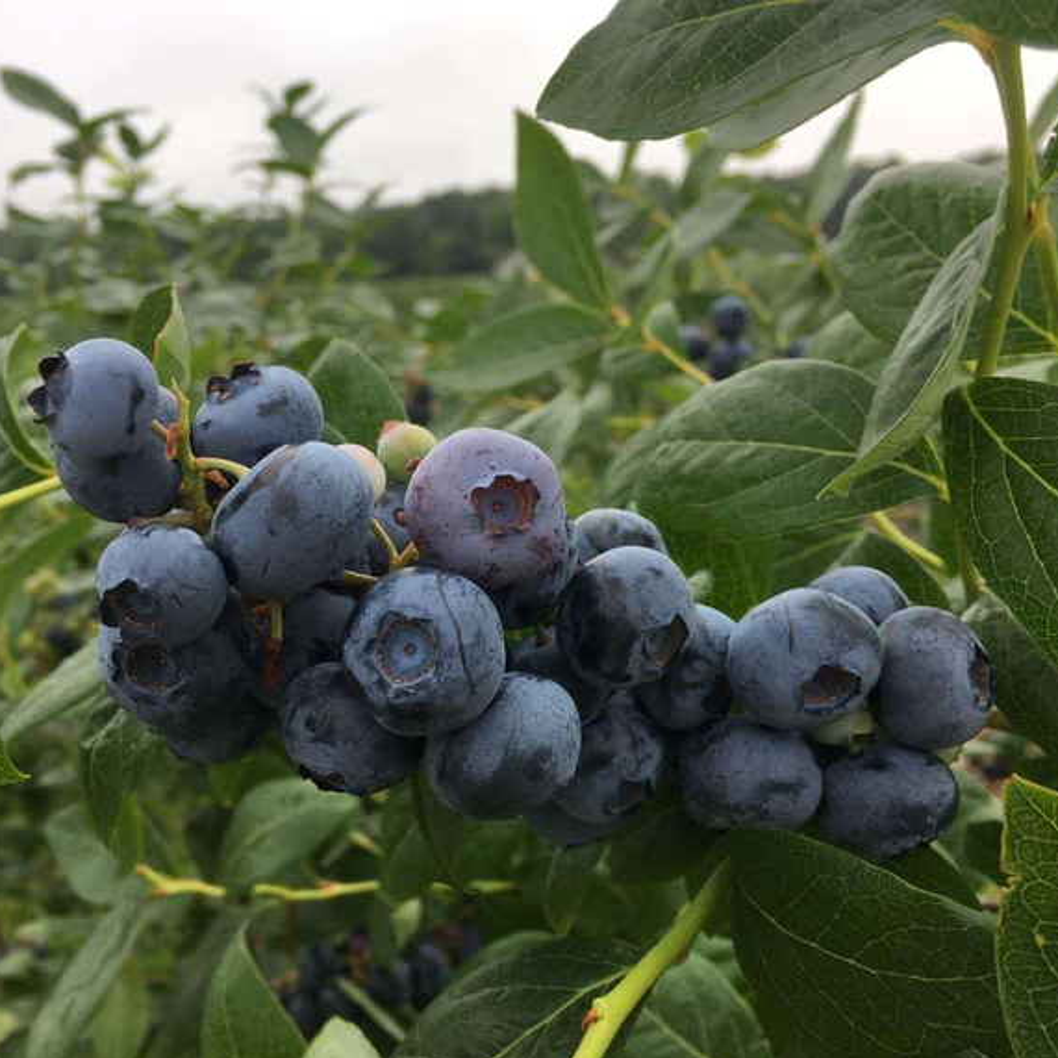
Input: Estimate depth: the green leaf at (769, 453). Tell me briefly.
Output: Estimated at 18.7 cm.
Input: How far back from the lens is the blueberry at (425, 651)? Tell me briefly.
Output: 13.0 cm.
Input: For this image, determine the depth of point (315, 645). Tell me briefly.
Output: 14.5 cm or so.
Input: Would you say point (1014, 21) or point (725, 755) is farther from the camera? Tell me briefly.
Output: Point (725, 755) is further away.
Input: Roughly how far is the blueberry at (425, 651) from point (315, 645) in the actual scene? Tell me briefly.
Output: Best guess: 1.9 cm.
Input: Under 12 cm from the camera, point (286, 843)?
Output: no
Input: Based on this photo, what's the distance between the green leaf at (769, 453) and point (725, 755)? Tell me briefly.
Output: I get 5.1 cm.
